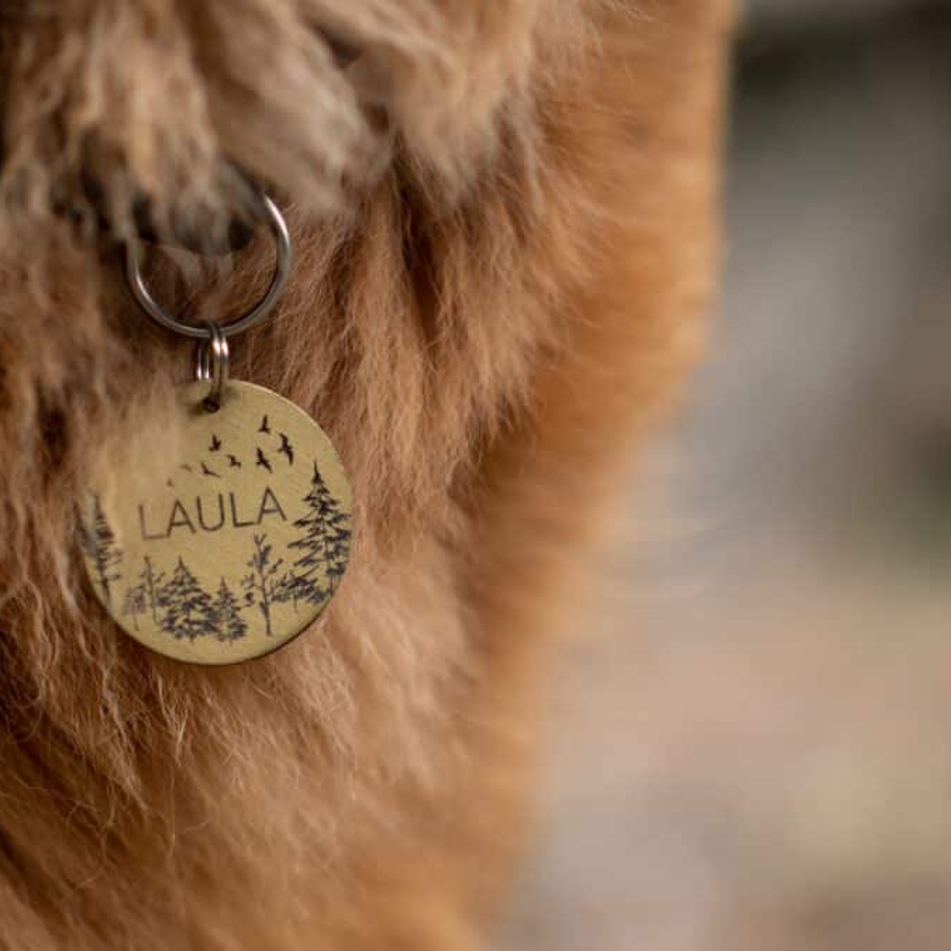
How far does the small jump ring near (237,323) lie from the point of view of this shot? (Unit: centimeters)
25.2 centimeters
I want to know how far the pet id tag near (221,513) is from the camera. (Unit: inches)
9.9 inches
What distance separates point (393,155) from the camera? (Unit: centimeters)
26.4 centimeters
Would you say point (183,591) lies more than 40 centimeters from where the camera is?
nope
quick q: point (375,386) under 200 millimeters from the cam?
nope
